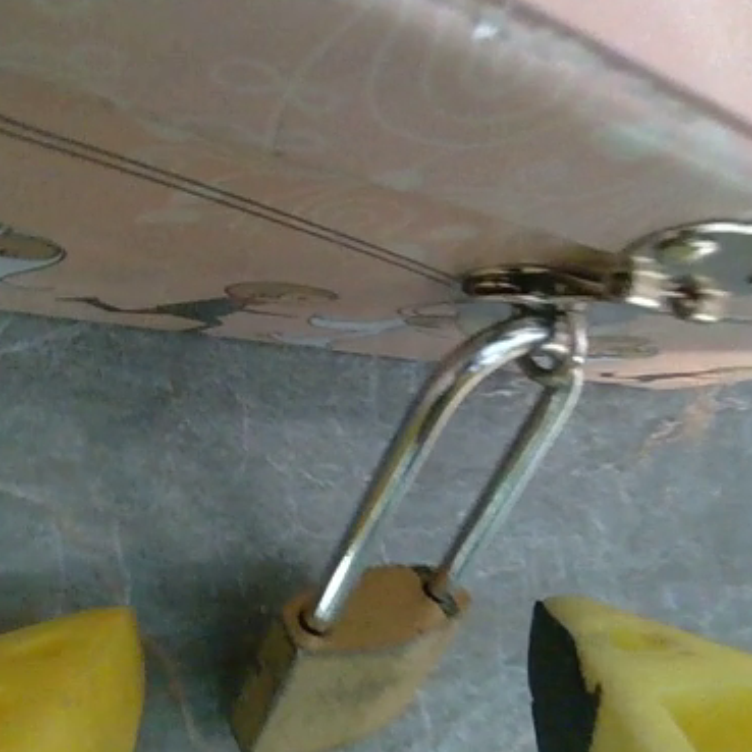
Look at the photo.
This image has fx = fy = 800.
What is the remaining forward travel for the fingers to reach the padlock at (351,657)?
6 millimeters

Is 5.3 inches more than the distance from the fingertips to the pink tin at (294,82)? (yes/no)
Yes

